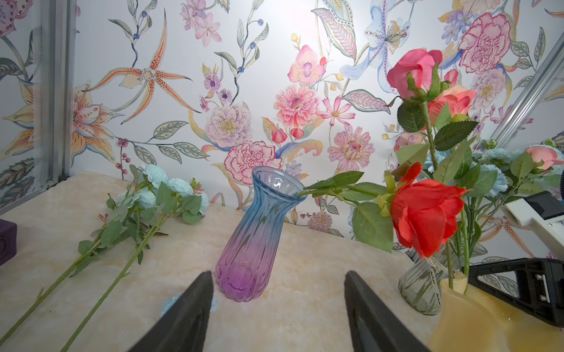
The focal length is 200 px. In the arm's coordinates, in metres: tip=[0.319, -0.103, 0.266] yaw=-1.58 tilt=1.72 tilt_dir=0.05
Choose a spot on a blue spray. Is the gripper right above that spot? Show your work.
Blue spray: pixel (164, 188)
Spot straight below the gripper: below the image
Gap right in the image ≈ -0.191 m
Gap up in the image ≈ 0.314 m
Image right, in the arm's axes = (cos(yaw), sin(yaw)) = (cos(-1.58), sin(-1.58)) = (-0.009, -1.000)
Image up, in the arm's axes = (-sin(yaw), cos(yaw)) = (1.000, -0.009)
Move = gap right × image right + gap up × image up = -0.191 × (-0.009, -1.000) + 0.314 × (1.000, -0.009) = (0.316, 0.188) m
Target = tip + move = (0.319, -0.103) + (0.316, 0.188) = (0.635, 0.085) m
Distance to move = √(0.316² + 0.188²) = 0.368 m
Lined up (within 0.02 m)? 0.368 ≥ 0.02, so no
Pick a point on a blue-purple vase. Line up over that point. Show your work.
Blue-purple vase: pixel (253, 238)
Spot straight below the gripper: below the image
Gap right in the image ≈ 0.007 m
Gap up in the image ≈ 0.205 m
Image right, in the arm's axes = (cos(yaw), sin(yaw)) = (cos(-1.58), sin(-1.58)) = (-0.009, -1.000)
Image up, in the arm's axes = (-sin(yaw), cos(yaw)) = (1.000, -0.009)
Move = gap right × image right + gap up × image up = 0.007 × (-0.009, -1.000) + 0.205 × (1.000, -0.009) = (0.205, -0.009) m
Target = tip + move = (0.319, -0.103) + (0.205, -0.009) = (0.524, -0.112) m
Distance to move = √(0.205² + (-0.009)²) = 0.205 m
Lined up before the move (within 0.02 m)? 0.205 ≥ 0.02, so no
